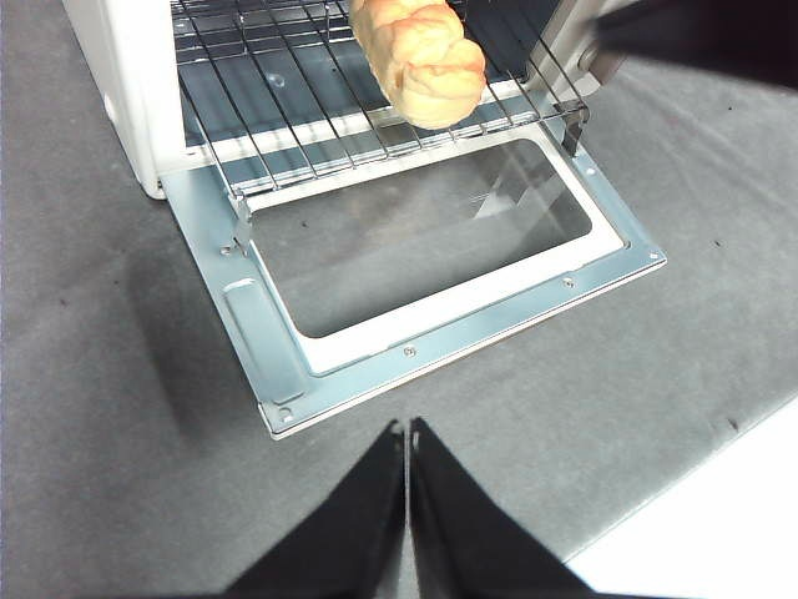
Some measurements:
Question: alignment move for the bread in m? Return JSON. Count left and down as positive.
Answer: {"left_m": -0.006, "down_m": -0.090}

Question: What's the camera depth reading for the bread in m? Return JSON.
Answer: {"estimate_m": 0.304}

